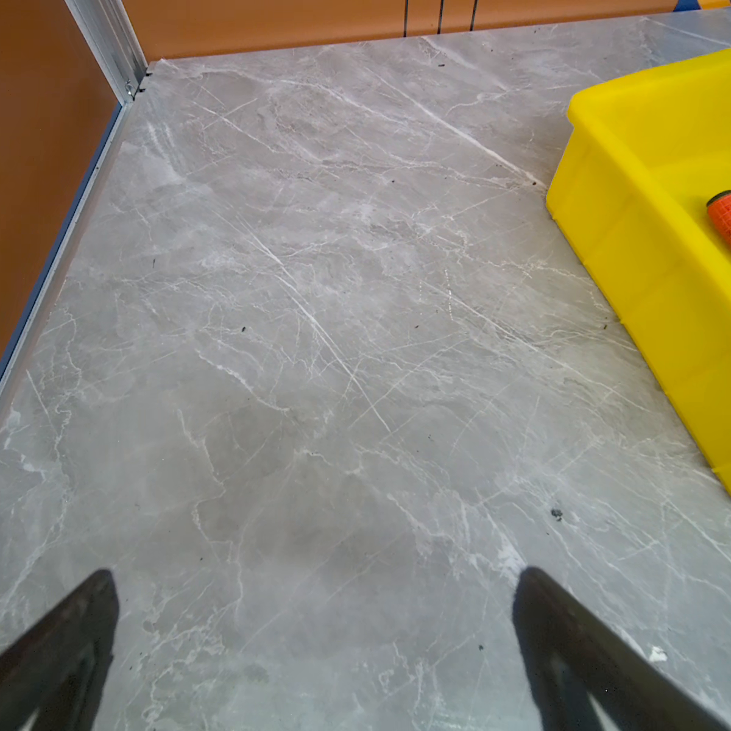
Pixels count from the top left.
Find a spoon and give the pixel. No spoon visible
